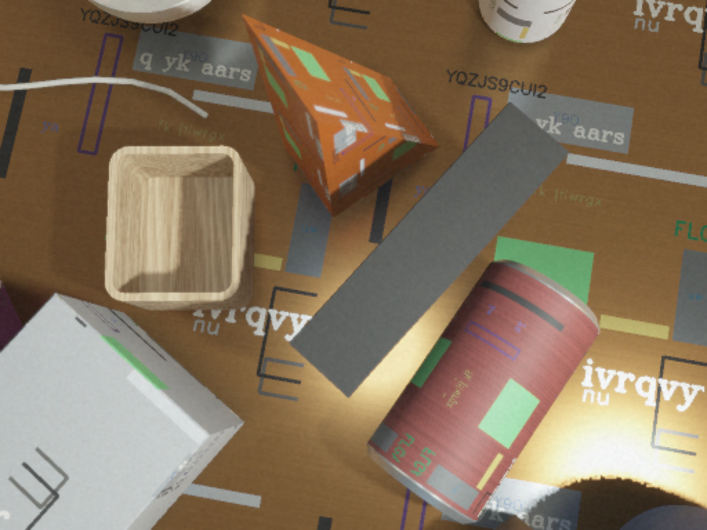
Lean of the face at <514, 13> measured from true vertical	0 degrees
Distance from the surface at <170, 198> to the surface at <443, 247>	7.3 in
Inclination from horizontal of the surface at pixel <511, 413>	25 degrees
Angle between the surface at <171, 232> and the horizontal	0 degrees
